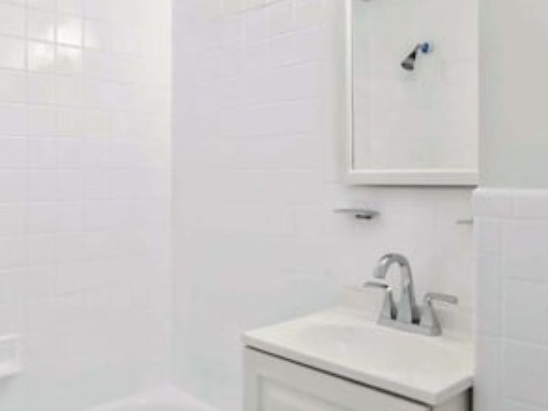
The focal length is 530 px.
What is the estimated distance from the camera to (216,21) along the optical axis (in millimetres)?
2166

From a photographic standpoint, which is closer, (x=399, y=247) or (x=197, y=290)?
(x=399, y=247)

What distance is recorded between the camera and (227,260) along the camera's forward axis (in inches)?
86.3

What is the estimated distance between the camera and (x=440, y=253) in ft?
5.48

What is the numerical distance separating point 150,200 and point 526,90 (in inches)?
61.3

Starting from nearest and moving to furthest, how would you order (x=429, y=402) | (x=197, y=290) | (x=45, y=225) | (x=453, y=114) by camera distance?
(x=429, y=402)
(x=453, y=114)
(x=45, y=225)
(x=197, y=290)

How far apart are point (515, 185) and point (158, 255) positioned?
1549 millimetres

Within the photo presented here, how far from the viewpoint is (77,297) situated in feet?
6.80

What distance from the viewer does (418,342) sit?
1.61 m

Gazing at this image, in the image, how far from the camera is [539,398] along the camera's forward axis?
1199 mm

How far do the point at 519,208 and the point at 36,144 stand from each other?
1.59 meters

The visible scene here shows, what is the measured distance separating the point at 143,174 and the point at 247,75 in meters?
0.63

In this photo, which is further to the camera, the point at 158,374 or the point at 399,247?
the point at 158,374

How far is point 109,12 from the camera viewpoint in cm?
211

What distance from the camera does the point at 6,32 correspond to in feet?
5.90

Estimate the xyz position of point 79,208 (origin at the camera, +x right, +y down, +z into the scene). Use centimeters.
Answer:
(-80, 1, 206)

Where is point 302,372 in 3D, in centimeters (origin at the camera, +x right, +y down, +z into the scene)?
(6, 42, 139)

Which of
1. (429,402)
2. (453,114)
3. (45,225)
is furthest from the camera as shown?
(45,225)

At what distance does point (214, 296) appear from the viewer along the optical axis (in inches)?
88.3

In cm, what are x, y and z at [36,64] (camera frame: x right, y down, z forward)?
(-92, -55, 189)

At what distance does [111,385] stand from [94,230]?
67 cm

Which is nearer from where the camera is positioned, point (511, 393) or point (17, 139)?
point (511, 393)

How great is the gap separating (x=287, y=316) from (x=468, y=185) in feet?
2.61
